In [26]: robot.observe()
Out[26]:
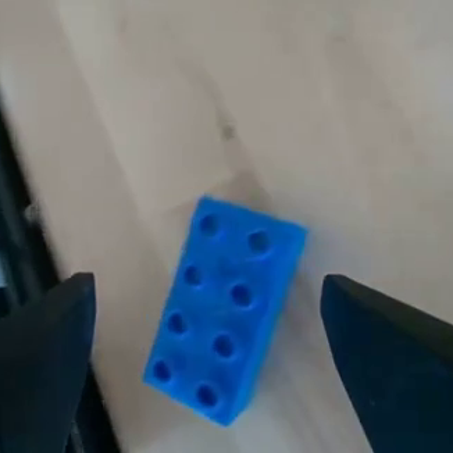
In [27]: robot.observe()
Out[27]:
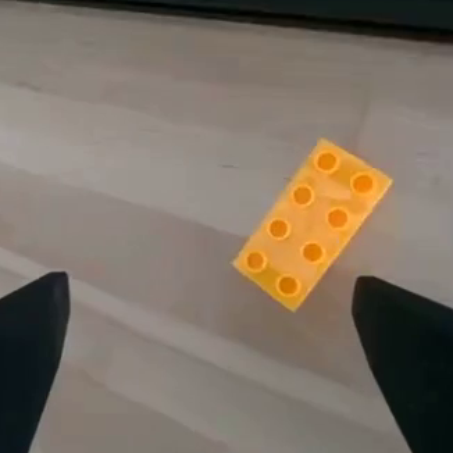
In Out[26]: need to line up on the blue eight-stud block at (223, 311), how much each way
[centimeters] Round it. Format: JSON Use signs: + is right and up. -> {"right_cm": 1, "up_cm": -2}
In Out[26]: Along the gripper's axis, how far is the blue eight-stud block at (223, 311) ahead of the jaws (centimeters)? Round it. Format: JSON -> {"value_cm": 2}
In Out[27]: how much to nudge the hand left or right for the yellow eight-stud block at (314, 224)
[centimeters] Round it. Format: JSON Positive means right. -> {"right_cm": 5}
